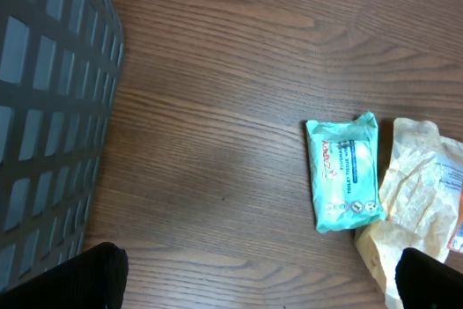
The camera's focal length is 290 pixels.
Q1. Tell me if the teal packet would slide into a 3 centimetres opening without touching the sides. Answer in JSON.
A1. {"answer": false}

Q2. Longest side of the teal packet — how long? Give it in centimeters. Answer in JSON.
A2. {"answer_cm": 12.0}

